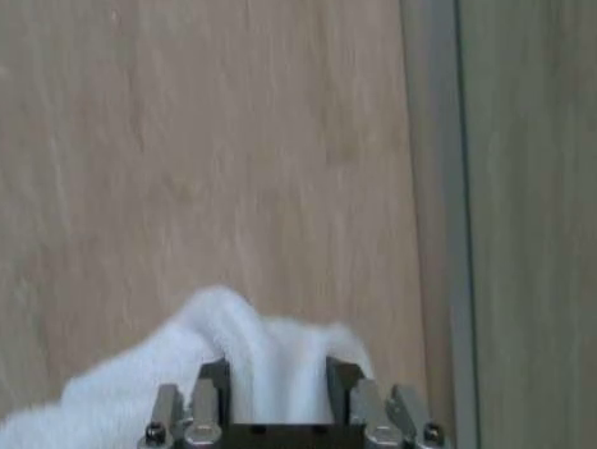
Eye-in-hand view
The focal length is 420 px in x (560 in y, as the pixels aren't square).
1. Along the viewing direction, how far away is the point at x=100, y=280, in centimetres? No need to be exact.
35 centimetres
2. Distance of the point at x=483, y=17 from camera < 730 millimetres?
yes
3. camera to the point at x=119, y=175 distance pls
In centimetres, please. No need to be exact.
35 centimetres
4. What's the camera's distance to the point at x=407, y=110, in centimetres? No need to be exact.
43 centimetres
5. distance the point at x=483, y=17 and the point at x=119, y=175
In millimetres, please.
373 millimetres
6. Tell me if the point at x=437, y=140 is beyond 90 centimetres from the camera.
no
